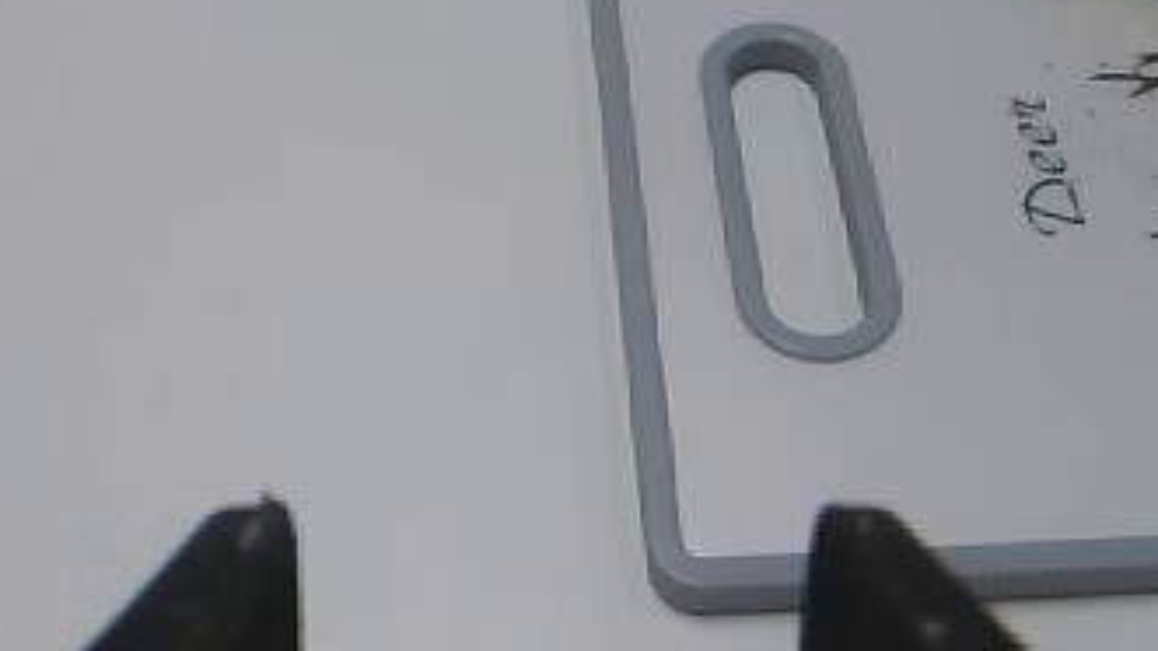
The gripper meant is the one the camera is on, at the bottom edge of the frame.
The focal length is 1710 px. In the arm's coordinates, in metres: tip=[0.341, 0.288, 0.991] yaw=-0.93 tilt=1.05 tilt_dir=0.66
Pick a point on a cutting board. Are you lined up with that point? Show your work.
Cutting board: pixel (666, 439)
Spot straight below the gripper: below the image
Error right in the image ≈ 0.025 m
Error up in the image ≈ 0.156 m
Image right, in the arm's axes = (cos(yaw), sin(yaw)) = (cos(-0.93), sin(-0.93)) = (0.598, -0.802)
Image up, in the arm's axes = (-sin(yaw), cos(yaw)) = (0.802, 0.598)
Move = error right * image right + error up * image up = 0.025 * (0.598, -0.802) + 0.156 * (0.802, 0.598) = (0.140, 0.073) m
New position = tip + move = (0.341, 0.288) + (0.140, 0.073) = (0.481, 0.361) m
Length of the move = sqrt(0.140^2 + 0.073^2) = 0.158 m
Lined up (within 0.02 m)? 0.158 >= 0.02, so no
